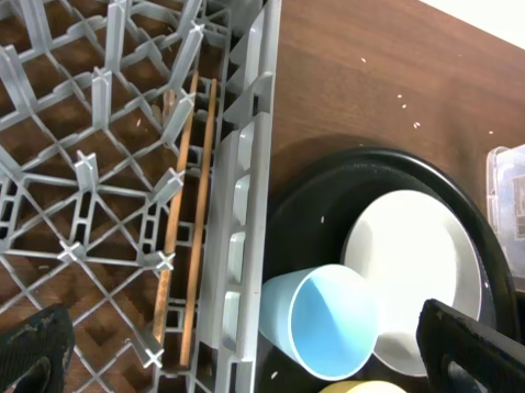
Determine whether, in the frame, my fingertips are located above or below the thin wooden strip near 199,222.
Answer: Below
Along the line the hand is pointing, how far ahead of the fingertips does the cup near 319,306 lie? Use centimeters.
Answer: 16.1 cm
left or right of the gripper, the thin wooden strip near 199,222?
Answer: Left
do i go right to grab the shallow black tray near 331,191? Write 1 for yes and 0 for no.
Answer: 1
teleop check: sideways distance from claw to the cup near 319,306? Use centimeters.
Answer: Right: 6.1 cm
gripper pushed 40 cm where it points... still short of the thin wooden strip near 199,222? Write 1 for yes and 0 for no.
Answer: 0
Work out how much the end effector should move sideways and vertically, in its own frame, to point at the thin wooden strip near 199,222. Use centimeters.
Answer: Left: 4.0 cm / down: 7.7 cm
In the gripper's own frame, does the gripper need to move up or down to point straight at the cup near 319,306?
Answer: Down
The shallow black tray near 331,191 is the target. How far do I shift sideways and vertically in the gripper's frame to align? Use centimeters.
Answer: Right: 8.8 cm / down: 8.9 cm
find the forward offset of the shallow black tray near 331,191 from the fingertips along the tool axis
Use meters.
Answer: 0.269 m
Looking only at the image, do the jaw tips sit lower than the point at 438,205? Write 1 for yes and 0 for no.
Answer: 1
